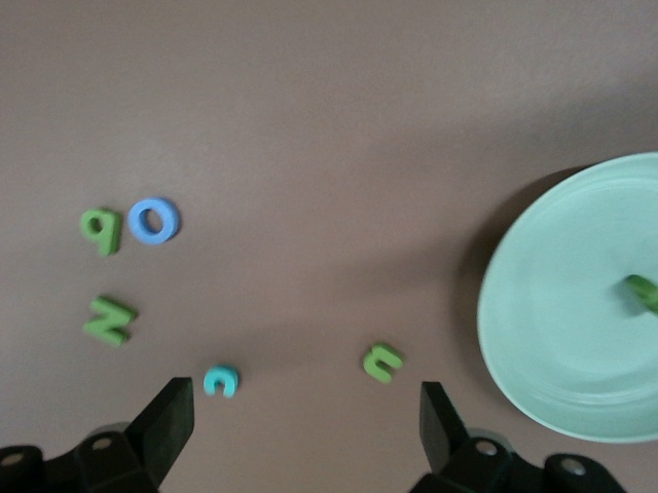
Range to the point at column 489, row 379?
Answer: Its depth is about 31.4 cm.
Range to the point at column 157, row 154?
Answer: Its depth is about 28.4 cm.
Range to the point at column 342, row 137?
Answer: Its depth is about 27.4 cm.
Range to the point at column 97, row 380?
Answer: Its depth is about 33.5 cm.
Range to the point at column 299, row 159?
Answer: Its depth is about 27.9 cm.
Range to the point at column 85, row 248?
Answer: Its depth is about 30.5 cm.
